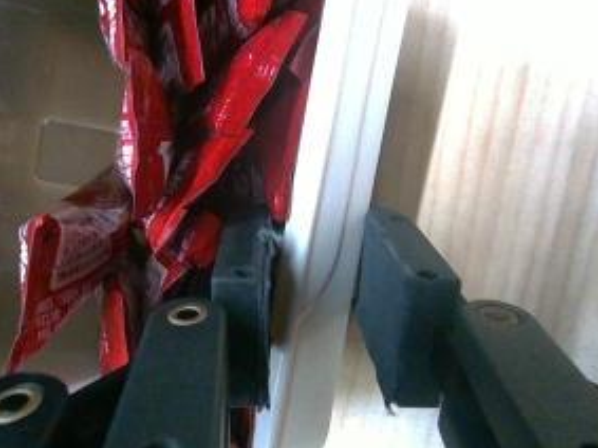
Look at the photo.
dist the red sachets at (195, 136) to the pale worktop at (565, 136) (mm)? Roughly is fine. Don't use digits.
Eighty-nine millimetres.
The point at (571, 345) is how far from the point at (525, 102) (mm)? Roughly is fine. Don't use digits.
Sixty-two millimetres.
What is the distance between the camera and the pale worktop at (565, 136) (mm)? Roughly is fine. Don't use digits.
One hundred sixteen millimetres.
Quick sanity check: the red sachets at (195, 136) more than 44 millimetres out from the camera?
Yes.
